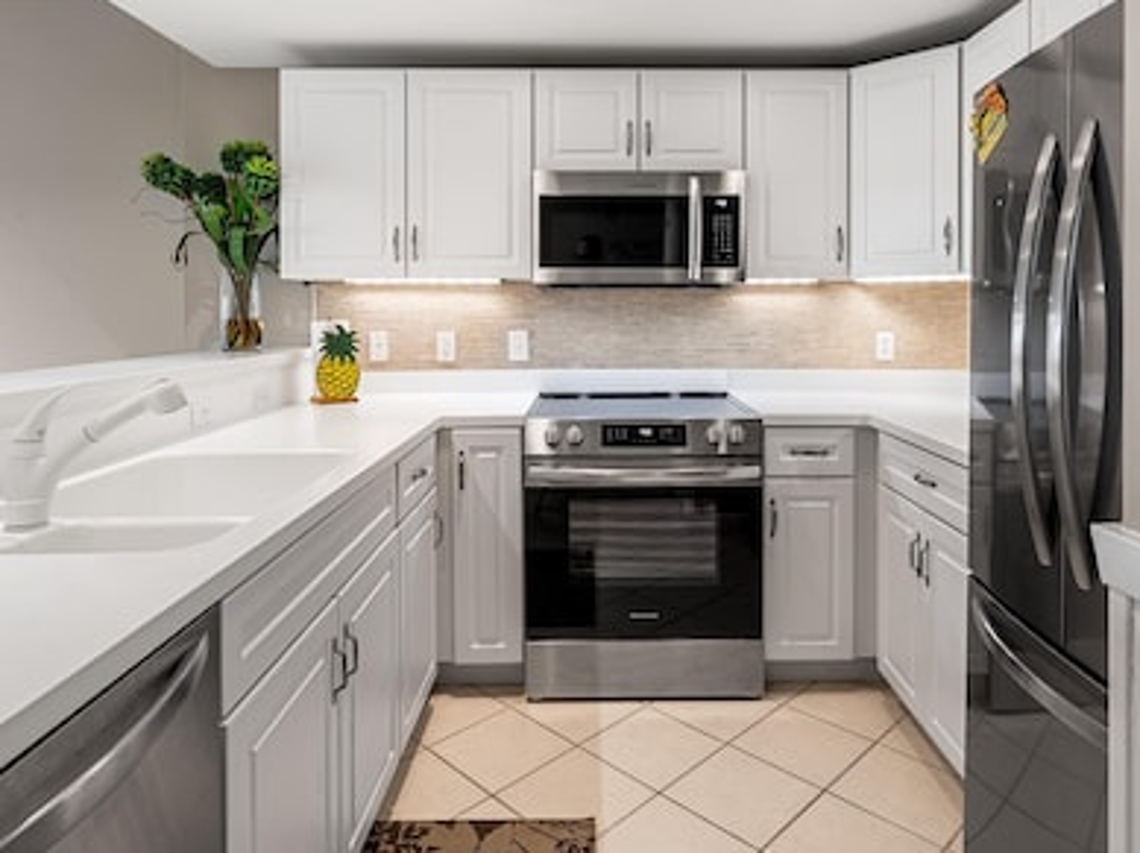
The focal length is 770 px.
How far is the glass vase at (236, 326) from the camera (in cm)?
296.1
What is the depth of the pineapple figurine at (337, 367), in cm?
295.7
